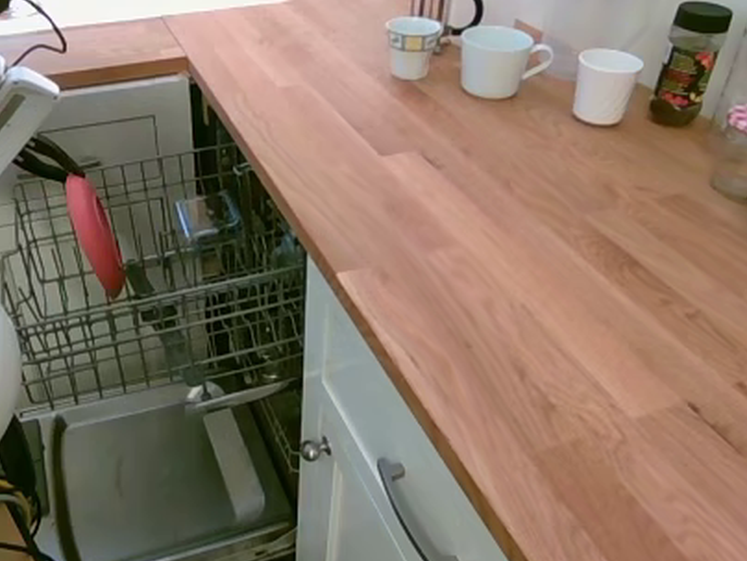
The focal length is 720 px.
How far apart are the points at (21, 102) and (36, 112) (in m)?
0.02
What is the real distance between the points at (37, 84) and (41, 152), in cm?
11.0
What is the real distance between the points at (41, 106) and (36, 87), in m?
0.03
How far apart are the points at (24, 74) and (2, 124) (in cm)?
7.8
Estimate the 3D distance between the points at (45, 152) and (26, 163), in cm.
3.2
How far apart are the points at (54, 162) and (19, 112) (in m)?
0.10
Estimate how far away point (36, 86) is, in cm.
96.7
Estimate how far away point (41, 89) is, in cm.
97.2
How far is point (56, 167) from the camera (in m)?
1.05
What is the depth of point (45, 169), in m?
1.05
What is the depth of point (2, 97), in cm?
96.4
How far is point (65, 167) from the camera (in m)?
1.05
